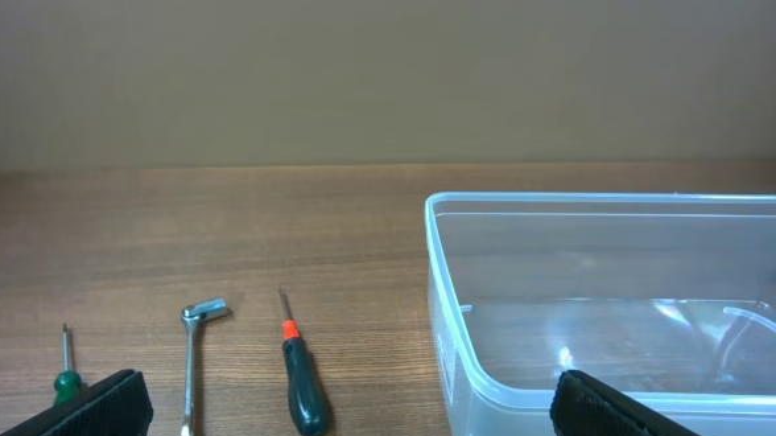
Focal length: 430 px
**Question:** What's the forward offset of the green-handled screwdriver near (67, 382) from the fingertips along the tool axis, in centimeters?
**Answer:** Around 14.1 centimeters

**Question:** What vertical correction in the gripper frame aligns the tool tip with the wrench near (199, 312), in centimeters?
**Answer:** 13.4 centimeters down

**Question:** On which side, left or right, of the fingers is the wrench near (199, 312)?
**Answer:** Left

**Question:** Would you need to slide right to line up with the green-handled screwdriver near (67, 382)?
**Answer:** Nope

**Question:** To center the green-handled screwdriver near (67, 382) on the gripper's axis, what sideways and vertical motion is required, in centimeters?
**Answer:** 19.2 centimeters left, then 13.9 centimeters down

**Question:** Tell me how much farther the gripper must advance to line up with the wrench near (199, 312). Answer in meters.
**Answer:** Around 0.215 meters

